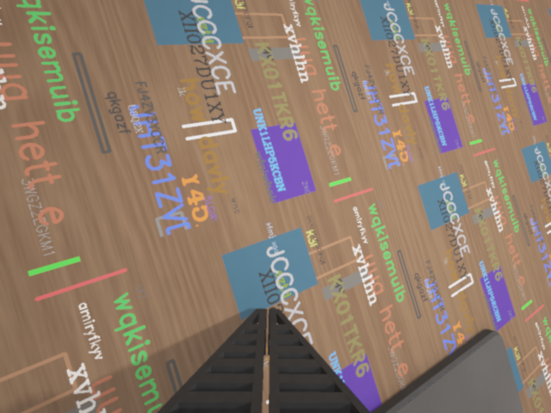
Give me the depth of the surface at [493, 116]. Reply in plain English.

The estimated depth of the surface at [493, 116] from the camera is 0.222m.

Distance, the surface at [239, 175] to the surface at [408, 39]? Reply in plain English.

The actual distance between the surface at [239, 175] and the surface at [408, 39] is close to 0.194m.

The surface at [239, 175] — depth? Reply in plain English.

The range from the camera to the surface at [239, 175] is 0.131m.

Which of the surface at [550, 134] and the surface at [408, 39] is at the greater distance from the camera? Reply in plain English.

Of the surface at [550, 134] and the surface at [408, 39], the more remote from the camera is the surface at [550, 134].

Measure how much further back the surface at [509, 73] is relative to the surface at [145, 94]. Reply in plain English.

The extra depth of the surface at [509, 73] over the surface at [145, 94] is 0.121m.

